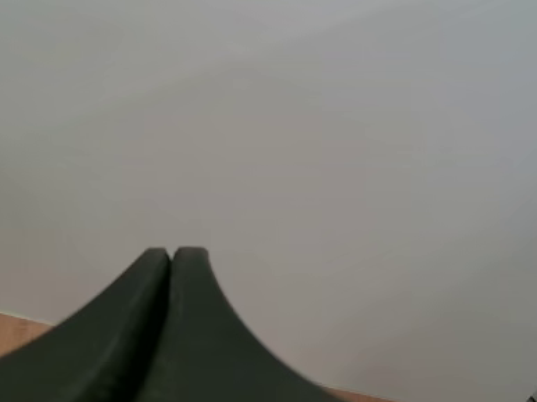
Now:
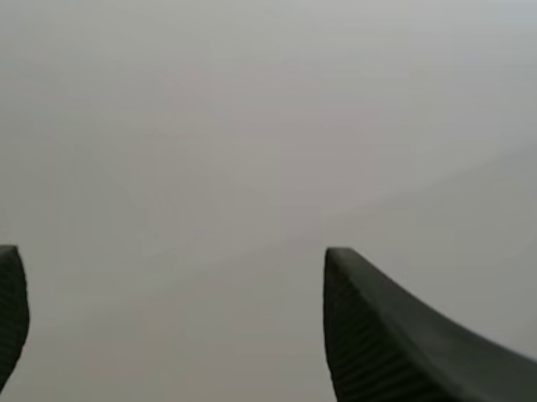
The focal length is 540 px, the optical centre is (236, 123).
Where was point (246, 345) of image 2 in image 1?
[327, 114]
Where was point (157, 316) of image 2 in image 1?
[239, 82]
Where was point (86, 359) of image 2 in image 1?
[171, 121]
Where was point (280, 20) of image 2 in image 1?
out of view
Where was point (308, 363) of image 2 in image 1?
[388, 135]
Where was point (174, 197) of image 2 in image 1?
out of view
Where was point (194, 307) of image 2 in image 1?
[277, 74]
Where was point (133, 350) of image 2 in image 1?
[216, 114]
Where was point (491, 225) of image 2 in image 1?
out of view
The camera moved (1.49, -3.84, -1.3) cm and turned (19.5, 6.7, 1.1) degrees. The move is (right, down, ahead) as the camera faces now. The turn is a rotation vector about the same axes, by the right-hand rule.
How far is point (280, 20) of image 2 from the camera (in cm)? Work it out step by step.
Same point in image 1: out of view, so can't triangulate
Depth ≈ 37.0 cm
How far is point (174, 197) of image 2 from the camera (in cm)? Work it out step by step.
Same point in image 1: out of view, so can't triangulate
Depth ≈ 38.1 cm
